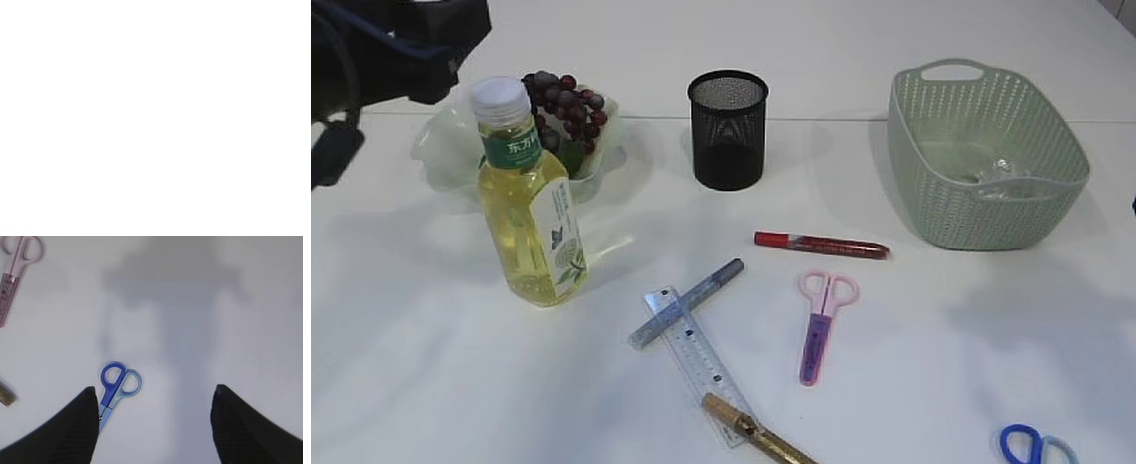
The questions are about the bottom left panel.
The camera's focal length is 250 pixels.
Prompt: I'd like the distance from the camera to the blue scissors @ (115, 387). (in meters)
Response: 0.32

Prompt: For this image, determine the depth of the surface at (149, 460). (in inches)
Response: 13

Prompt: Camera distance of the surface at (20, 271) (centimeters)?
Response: 31

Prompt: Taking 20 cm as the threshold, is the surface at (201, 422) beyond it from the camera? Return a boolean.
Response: True

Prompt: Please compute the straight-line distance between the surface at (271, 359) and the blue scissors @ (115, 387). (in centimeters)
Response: 20

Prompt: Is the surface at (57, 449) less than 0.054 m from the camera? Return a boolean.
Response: False

